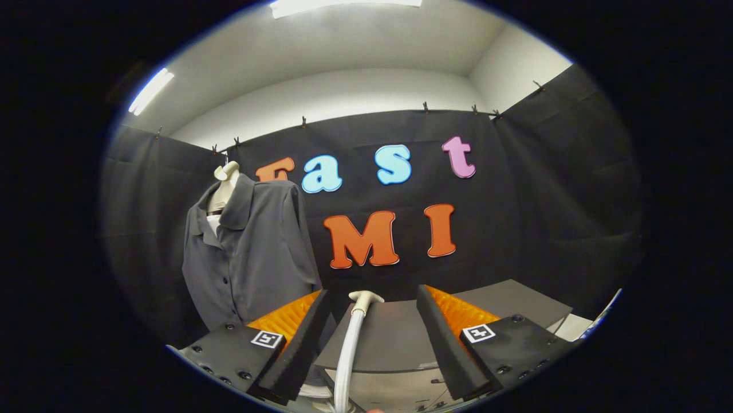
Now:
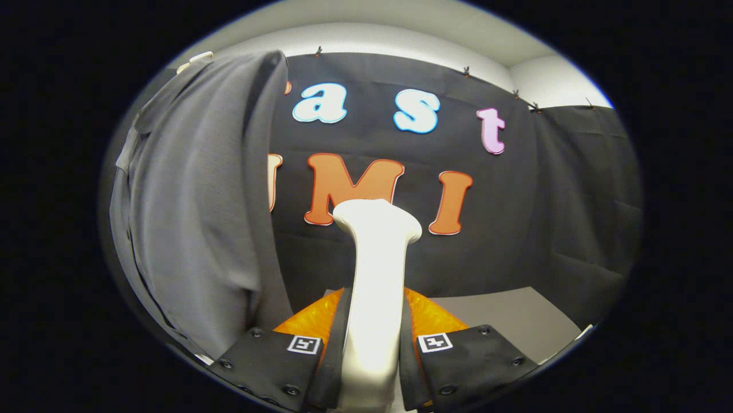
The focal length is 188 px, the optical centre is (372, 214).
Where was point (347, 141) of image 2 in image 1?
[348, 203]
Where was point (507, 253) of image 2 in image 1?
[509, 256]
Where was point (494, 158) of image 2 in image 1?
[468, 181]
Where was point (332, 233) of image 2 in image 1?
[353, 273]
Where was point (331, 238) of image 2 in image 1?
[355, 276]
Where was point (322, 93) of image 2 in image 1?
[319, 165]
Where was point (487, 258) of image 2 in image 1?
[491, 266]
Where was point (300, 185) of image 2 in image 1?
[322, 242]
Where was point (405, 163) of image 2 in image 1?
[395, 209]
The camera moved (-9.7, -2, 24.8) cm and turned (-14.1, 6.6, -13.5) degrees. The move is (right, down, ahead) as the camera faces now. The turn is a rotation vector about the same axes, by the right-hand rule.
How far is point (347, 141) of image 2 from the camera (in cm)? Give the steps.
Match in image 1: (348, 203)
Lens distortion: too large to triangulate
Depth ≈ 73.4 cm
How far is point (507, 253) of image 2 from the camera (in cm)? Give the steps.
Match in image 1: (509, 256)
Lens distortion: too large to triangulate
Depth ≈ 89.9 cm
